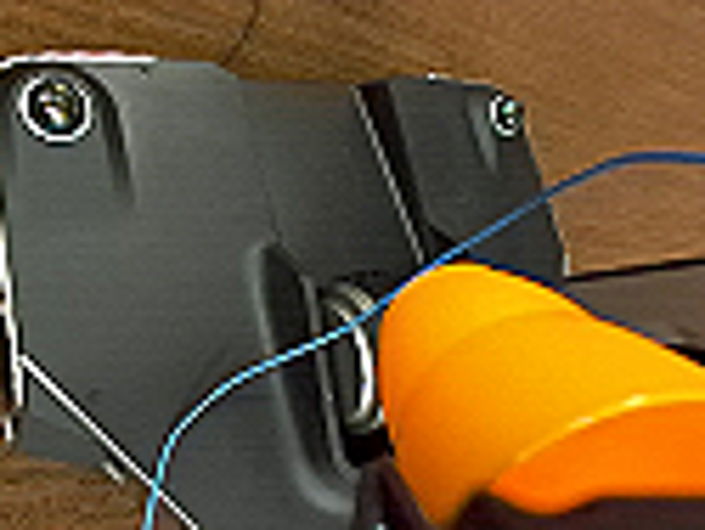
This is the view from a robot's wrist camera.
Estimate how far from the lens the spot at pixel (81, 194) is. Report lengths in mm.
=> 399 mm, roughly.
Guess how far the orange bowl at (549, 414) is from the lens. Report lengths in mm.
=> It's roughly 121 mm from the lens.
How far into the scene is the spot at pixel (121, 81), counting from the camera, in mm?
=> Looks like 437 mm.
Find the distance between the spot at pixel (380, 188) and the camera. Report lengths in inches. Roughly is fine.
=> Roughly 24 in from the viewpoint.
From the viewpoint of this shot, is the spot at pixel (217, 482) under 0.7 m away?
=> Yes.
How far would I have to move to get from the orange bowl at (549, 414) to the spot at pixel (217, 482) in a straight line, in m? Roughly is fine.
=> That's roughly 0.33 m.
